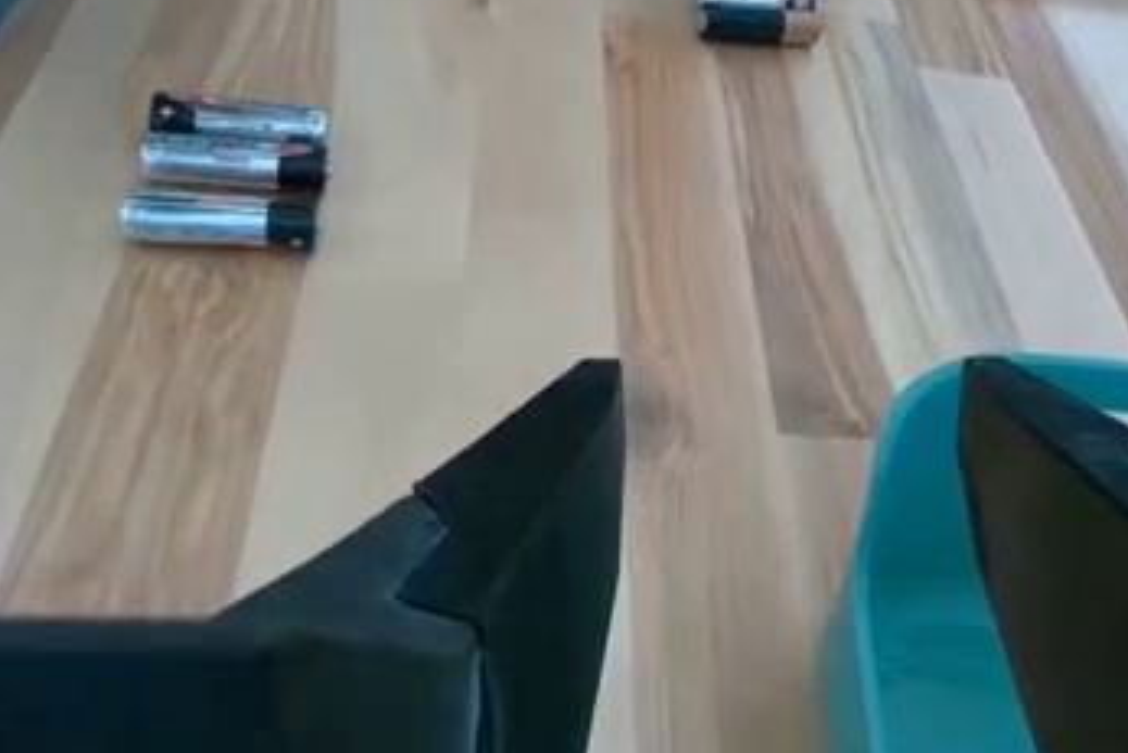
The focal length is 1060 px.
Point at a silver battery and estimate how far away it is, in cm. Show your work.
Pixel: (184, 112)
Opposite edges: (152, 111), (327, 125)
Size in the image = sqrt((327 - 152)^2 + (125 - 111)^2) = 176 px
True size: about 4.9 cm
Depth = focal length * true size / size in the image = 1060 * 4.9 / 176 = 29.5 cm
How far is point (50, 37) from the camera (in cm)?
33.3
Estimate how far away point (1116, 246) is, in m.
0.385
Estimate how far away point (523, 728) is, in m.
0.070
